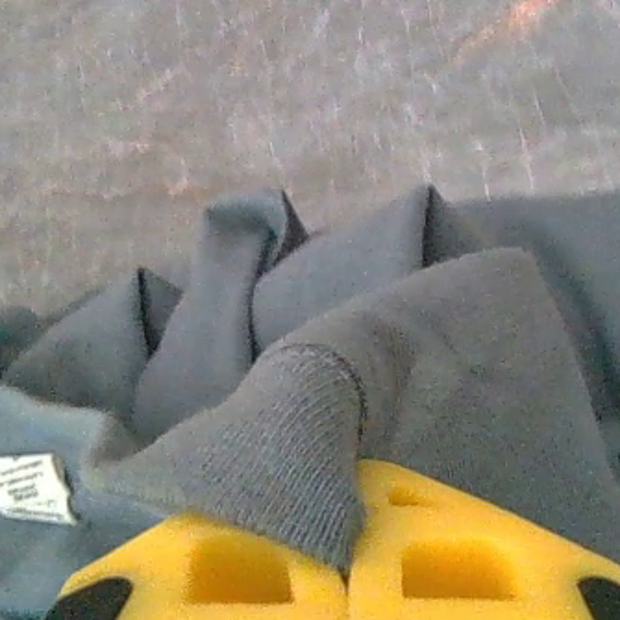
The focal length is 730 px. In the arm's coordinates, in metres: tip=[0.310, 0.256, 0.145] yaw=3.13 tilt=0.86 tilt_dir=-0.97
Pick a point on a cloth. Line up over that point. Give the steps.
Cloth: at (469, 343)
Going straight down, the gripper lands at: (354, 497)
Gap right in the picture ≈ 0.004 m
Gap up in the picture ≈ 0.021 m
Picture right, in the arm's axes = (cos(yaw), sin(yaw)) = (cos(3.13), sin(3.13)) = (-1.000, 0.012)
Picture up, in the arm's axes = (-sin(yaw), cos(yaw)) = (-0.012, -1.000)
Move = gap right × picture right + gap up × picture up = 0.004 × (-1.000, 0.012) + 0.021 × (-0.012, -1.000) = (-0.004, -0.021) m
New position = tip + move = (0.310, 0.256) + (-0.004, -0.021) = (0.306, 0.235) m
Distance to move = √((-0.004)² + (-0.021)²) = 0.021 m
Already lined up (within 0.02 m)? 0.021 ≥ 0.02, so no
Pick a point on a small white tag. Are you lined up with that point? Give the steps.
Small white tag: at (30, 491)
Going straight down, the gripper lands at: (354, 497)
Gap right in the picture ≈ -0.103 m
Gap up in the picture ≈ -0.010 m
Picture right, in the arm's axes = (cos(yaw), sin(yaw)) = (cos(3.13), sin(3.13)) = (-1.000, 0.012)
Picture up, in the arm's axes = (-sin(yaw), cos(yaw)) = (-0.012, -1.000)
Move = gap right × picture right + gap up × picture up = -0.103 × (-1.000, 0.012) + (-0.010) × (-0.012, -1.000) = (0.103, 0.009) m
New position = tip + move = (0.310, 0.256) + (0.103, 0.009) = (0.413, 0.265) m
Distance to move = √(0.103² + 0.009²) = 0.103 m
Lined up (within 0.02 m)? 0.103 ≥ 0.02, so no
